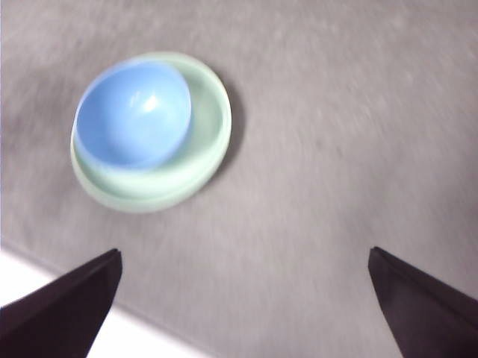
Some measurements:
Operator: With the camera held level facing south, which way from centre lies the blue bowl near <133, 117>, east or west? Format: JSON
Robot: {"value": "east"}
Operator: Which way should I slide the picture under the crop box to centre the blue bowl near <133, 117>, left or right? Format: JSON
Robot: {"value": "right"}
